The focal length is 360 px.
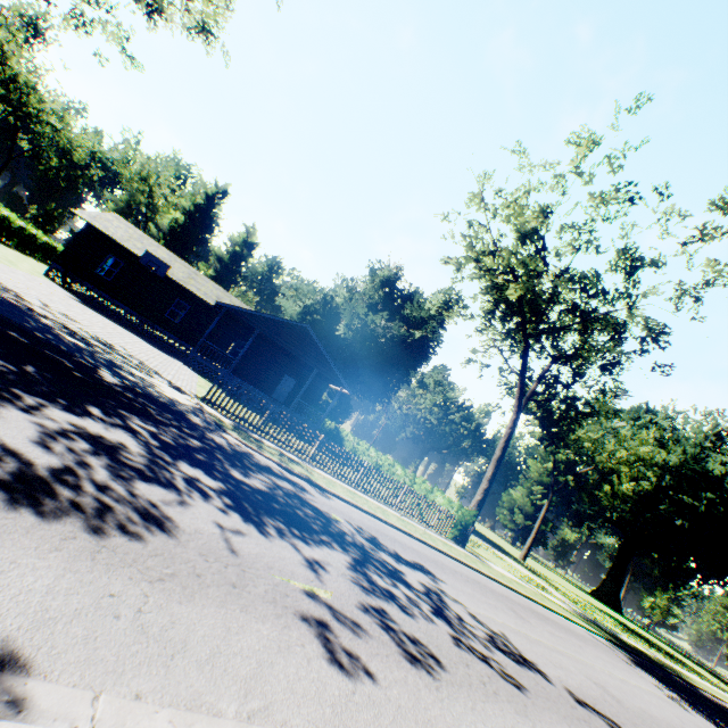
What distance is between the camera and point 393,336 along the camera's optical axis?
40.9 meters

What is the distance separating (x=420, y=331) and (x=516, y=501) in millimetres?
46485

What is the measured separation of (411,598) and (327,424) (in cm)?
3089

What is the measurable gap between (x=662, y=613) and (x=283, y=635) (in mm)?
102080

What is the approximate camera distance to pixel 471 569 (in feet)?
47.2

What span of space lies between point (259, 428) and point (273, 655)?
11.4 meters

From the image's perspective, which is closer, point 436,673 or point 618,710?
point 436,673

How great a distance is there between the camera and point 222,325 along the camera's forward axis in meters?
28.5

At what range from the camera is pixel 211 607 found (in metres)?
3.36

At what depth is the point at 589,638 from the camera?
15.6m

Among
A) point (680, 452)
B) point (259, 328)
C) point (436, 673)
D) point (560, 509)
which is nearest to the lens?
point (436, 673)

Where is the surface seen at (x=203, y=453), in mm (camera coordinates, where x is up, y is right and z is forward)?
(-1879, -3387, 7660)

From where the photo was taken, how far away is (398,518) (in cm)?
1485

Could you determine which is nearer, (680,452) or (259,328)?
(259,328)

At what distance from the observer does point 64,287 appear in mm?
23594

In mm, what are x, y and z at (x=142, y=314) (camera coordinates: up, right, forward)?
(3562, -15927, 26203)

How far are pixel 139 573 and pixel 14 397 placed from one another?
3566 mm

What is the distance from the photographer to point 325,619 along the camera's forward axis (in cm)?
436

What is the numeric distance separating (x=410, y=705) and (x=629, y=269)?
21334 mm

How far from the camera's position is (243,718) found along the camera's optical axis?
252 cm

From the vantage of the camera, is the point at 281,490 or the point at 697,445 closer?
the point at 281,490

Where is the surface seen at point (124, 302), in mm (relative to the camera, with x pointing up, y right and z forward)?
(4378, -16908, 25703)

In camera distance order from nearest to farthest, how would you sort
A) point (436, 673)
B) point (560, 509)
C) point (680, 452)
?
point (436, 673) → point (680, 452) → point (560, 509)
